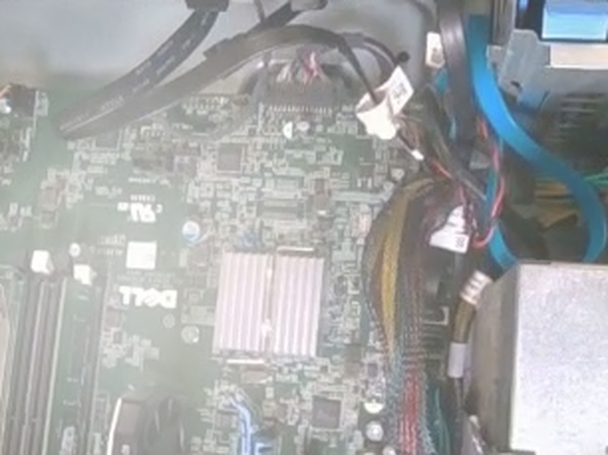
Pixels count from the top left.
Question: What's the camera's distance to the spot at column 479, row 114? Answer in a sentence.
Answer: From the viewpoint of this photo, the spot at column 479, row 114 is 0.247 m away.

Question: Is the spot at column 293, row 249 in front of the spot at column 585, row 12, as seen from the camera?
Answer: nope

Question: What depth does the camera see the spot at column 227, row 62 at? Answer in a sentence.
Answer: Seen from the camera, the spot at column 227, row 62 lies at a depth of 0.337 m.

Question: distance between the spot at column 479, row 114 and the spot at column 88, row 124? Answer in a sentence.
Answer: The vector from the spot at column 479, row 114 to the spot at column 88, row 124 has a length of 0.189 m.

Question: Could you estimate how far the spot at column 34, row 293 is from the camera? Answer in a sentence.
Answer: From the viewpoint of this photo, the spot at column 34, row 293 is 0.342 m away.

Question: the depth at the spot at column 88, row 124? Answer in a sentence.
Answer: The distance from the camera to the spot at column 88, row 124 comes out to 0.357 m.

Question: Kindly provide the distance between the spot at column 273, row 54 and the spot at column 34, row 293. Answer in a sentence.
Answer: distance from the spot at column 273, row 54 to the spot at column 34, row 293 is roughly 0.146 m

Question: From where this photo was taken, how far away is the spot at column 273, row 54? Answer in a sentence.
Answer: As far as I can tell, the spot at column 273, row 54 is 0.344 m from the camera.

